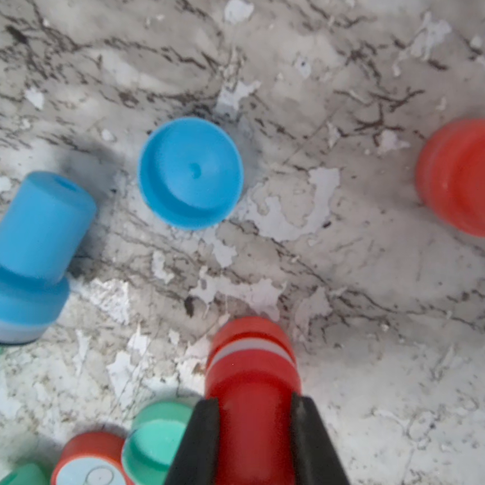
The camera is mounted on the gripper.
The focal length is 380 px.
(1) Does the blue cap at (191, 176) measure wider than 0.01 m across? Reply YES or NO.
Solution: YES.
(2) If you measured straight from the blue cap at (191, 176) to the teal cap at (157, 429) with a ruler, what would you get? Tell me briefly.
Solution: About 0.076 m.
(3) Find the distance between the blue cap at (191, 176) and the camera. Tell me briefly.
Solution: Estimated at 0.101 m.
